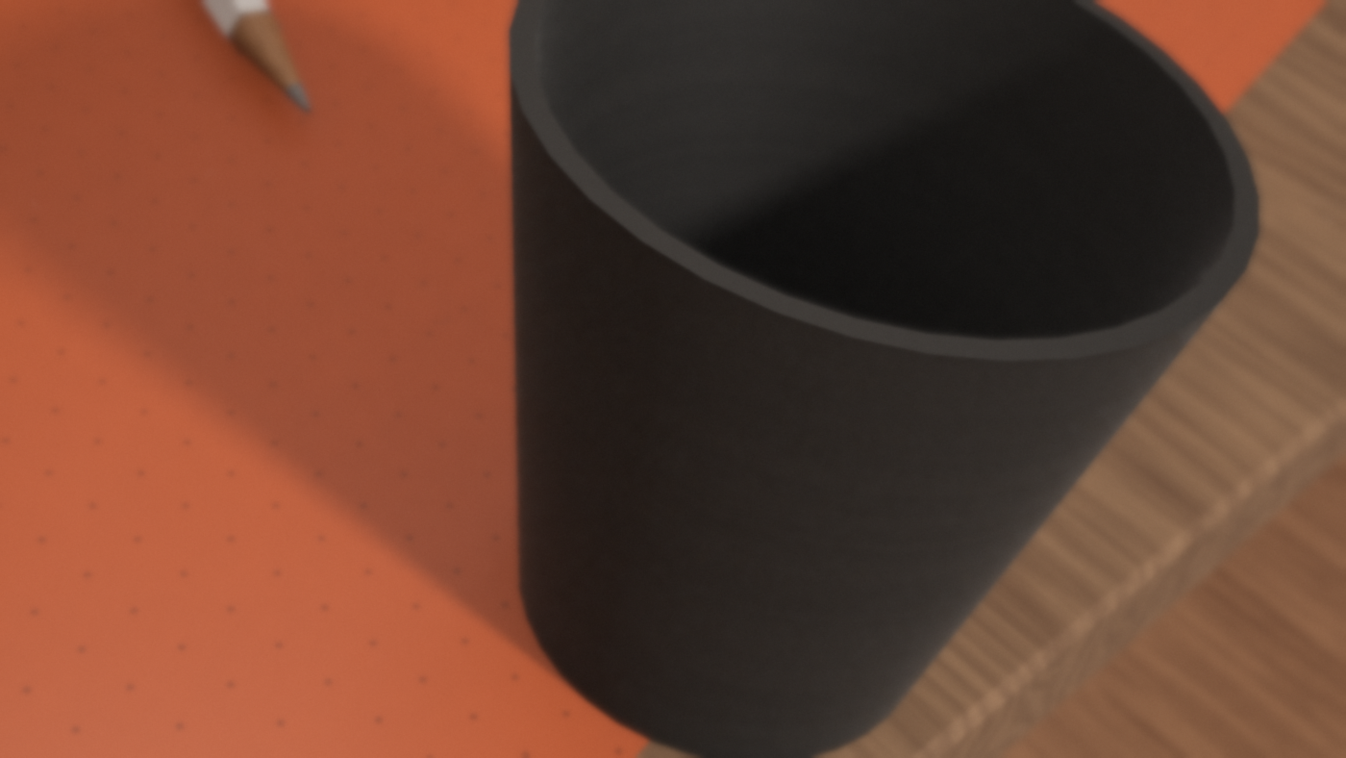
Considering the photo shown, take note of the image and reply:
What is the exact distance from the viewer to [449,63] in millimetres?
338

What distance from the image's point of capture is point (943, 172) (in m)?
0.240

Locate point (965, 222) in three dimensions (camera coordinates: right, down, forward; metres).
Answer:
(0.041, -0.022, 0.241)

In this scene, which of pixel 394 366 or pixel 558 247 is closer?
pixel 558 247

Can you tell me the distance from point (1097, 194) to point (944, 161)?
0.080 feet

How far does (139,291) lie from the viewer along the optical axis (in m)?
0.275

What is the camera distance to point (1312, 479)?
0.339 meters

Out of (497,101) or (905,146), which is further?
(497,101)

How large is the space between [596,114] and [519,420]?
0.040m

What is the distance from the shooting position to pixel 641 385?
0.182 meters

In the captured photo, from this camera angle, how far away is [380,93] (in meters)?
0.326

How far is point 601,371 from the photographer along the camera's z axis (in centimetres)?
18.7

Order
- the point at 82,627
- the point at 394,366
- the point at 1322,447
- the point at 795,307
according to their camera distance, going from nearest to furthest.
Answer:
the point at 795,307 → the point at 82,627 → the point at 394,366 → the point at 1322,447

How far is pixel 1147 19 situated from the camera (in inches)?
16.09

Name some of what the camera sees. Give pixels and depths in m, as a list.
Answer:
- cup [793, 439]: 0.177 m

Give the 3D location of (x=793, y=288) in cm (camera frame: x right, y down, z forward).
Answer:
(1.8, -1.3, 25.6)

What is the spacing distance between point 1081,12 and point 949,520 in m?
0.073

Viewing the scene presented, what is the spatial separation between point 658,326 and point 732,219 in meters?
0.077
